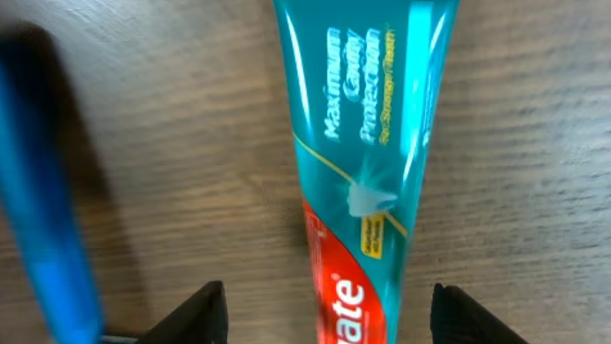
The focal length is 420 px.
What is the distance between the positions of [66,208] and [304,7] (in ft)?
0.260

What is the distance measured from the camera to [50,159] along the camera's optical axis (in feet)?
0.329

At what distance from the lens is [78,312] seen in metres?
0.120

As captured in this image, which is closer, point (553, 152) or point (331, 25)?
point (331, 25)

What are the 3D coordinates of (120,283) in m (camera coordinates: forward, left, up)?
(0.135, 0.057, -0.034)

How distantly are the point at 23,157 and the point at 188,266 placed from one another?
0.052 metres

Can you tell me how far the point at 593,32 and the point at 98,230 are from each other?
0.131 meters

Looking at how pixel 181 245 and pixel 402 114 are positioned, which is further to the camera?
pixel 181 245

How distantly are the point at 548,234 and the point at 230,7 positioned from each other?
9.5cm

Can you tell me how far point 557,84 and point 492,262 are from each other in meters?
0.053

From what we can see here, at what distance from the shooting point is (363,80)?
2.82 inches

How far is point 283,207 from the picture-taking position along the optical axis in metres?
0.110

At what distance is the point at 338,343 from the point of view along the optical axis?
104 millimetres

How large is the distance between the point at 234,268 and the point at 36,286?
5.0cm

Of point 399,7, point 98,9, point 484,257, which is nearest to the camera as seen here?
point 399,7

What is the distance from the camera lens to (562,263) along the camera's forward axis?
4.29 inches

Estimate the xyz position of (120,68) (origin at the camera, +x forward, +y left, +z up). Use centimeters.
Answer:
(9.3, 4.0, 2.3)

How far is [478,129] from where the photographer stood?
0.090 m

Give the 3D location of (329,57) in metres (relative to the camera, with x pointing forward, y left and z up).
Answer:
(0.071, -0.004, 0.020)

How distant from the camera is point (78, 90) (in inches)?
3.85

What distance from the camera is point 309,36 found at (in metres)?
0.070

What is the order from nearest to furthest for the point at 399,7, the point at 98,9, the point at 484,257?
the point at 399,7 → the point at 98,9 → the point at 484,257

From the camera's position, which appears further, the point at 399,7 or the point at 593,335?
the point at 593,335
